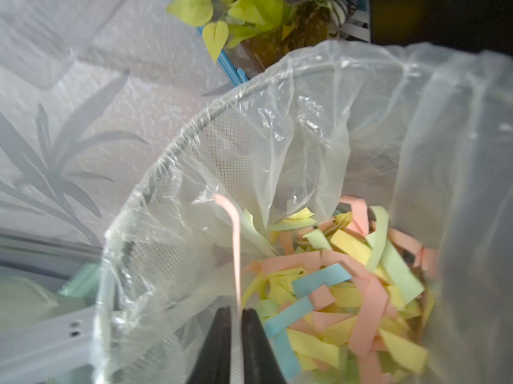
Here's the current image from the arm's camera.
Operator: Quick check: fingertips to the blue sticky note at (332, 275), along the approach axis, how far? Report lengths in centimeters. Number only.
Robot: 12.5
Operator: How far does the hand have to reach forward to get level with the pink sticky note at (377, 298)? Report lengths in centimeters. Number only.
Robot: 9.8
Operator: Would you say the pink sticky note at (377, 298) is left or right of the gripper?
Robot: right
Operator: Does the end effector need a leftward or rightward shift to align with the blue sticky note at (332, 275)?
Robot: right
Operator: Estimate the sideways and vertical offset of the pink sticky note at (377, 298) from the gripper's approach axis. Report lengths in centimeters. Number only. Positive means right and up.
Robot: [15.1, -10.7]
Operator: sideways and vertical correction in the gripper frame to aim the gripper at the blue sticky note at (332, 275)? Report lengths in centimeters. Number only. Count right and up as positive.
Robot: [11.4, -10.6]
